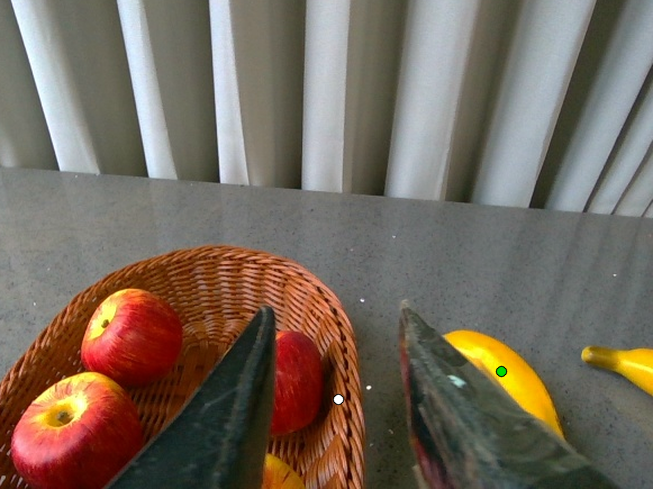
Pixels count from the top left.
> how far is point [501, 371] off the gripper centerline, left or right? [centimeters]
15.9 centimeters to the right
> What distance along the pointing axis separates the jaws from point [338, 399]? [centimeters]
11.7 centimeters
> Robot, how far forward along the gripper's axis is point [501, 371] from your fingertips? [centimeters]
17.2 centimeters
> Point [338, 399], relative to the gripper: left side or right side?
right
